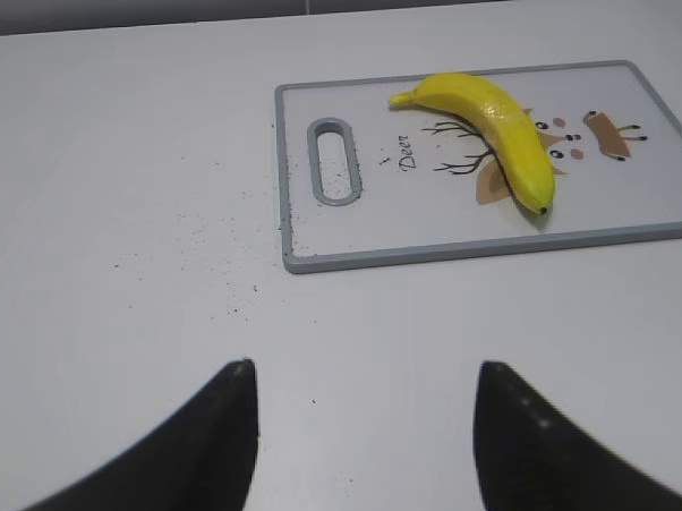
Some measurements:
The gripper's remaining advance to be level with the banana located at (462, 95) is 39.9 cm.
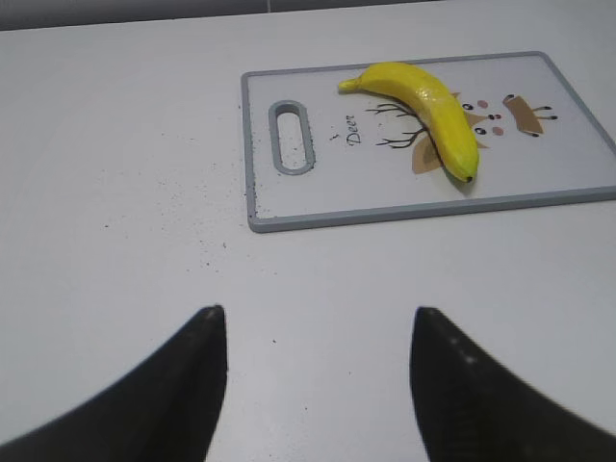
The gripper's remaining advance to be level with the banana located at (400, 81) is 40.0 cm.
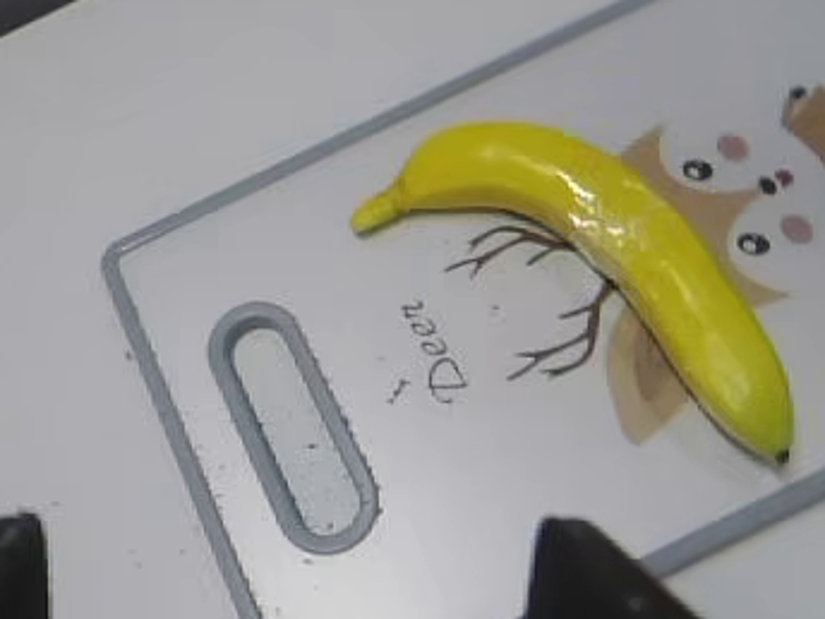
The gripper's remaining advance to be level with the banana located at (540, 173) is 33.6 cm.
